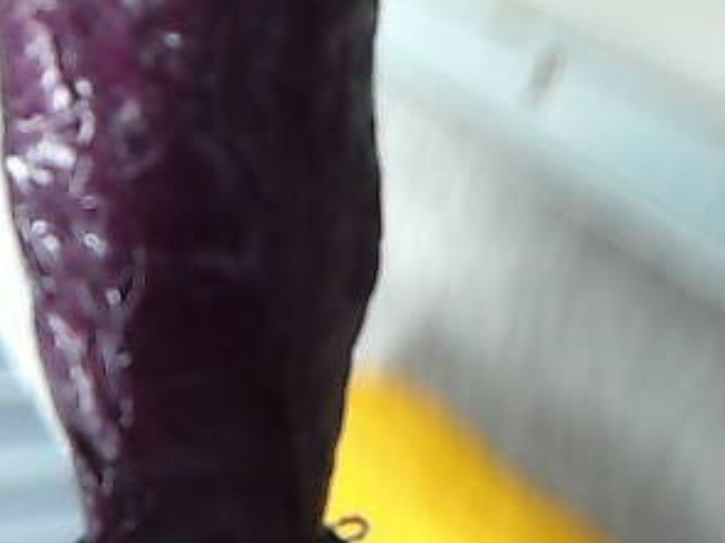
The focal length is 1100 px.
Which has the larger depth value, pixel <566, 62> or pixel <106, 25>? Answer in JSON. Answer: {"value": "pixel <566, 62>"}
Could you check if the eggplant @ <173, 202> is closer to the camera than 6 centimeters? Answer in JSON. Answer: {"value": false}
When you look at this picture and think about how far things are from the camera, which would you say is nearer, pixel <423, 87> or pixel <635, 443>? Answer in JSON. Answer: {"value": "pixel <635, 443>"}
